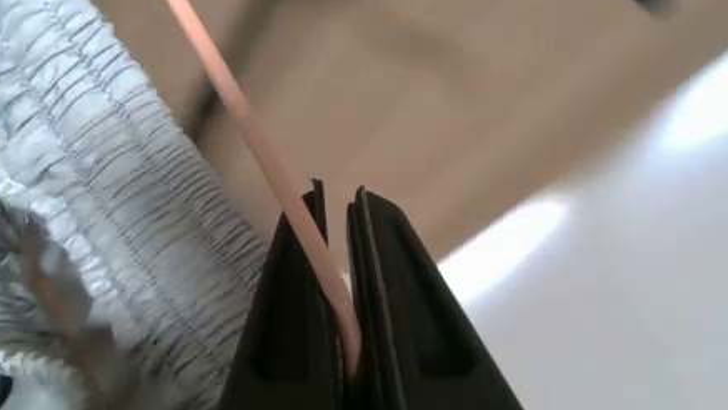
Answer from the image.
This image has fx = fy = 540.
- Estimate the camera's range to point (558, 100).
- 0.983 metres
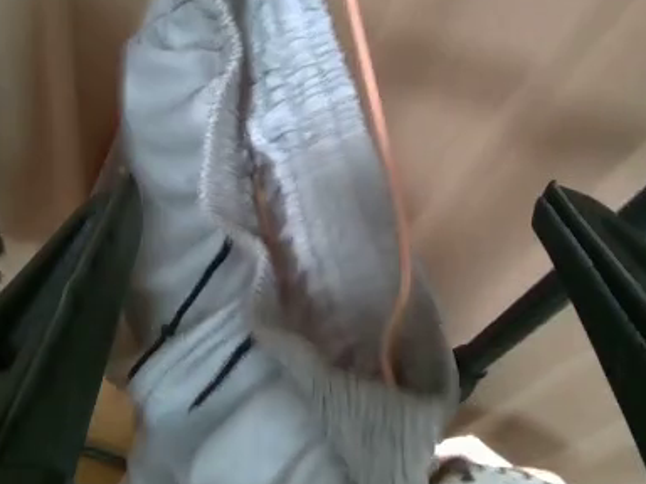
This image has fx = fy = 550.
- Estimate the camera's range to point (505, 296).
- 0.771 metres
